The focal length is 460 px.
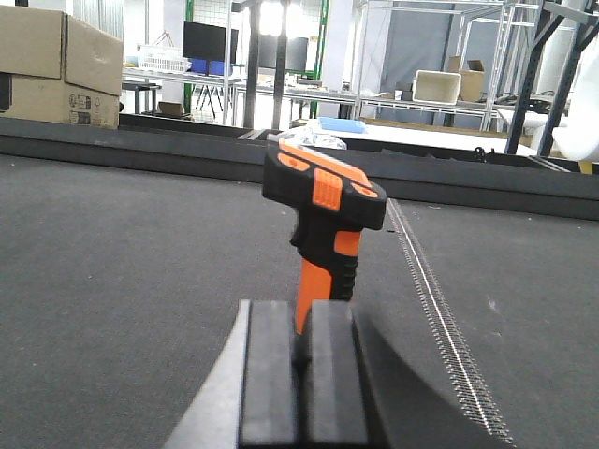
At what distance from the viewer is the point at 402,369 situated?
89 mm

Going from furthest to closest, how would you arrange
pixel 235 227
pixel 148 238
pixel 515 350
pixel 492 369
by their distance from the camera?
1. pixel 235 227
2. pixel 148 238
3. pixel 515 350
4. pixel 492 369

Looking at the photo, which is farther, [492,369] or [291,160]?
[492,369]

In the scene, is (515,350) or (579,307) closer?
(515,350)

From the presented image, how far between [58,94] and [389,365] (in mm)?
1047

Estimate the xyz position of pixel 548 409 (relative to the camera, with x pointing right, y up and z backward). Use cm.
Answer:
(19.6, -15.4, -36.9)

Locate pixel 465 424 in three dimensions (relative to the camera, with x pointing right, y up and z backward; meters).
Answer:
(0.027, -0.034, -0.075)

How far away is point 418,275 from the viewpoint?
23.28 inches

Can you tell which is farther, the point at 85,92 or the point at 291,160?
the point at 85,92

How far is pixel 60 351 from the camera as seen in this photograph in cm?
38.3

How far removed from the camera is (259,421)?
0.08 m

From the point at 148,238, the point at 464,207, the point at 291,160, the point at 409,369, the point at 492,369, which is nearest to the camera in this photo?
the point at 409,369

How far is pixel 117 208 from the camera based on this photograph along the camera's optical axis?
28.74 inches

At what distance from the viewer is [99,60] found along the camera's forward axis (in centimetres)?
107.7

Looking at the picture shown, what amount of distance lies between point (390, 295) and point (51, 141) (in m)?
0.78

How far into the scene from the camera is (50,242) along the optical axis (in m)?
0.58

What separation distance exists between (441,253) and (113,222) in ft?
1.55

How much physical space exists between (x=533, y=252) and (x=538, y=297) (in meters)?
0.17

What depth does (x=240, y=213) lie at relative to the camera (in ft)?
2.49

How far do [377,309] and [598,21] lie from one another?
1522 millimetres

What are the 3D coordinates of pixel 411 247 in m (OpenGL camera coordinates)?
(0.163, -0.050, -0.679)

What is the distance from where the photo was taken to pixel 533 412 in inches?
14.31

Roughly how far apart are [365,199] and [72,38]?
87.7 cm
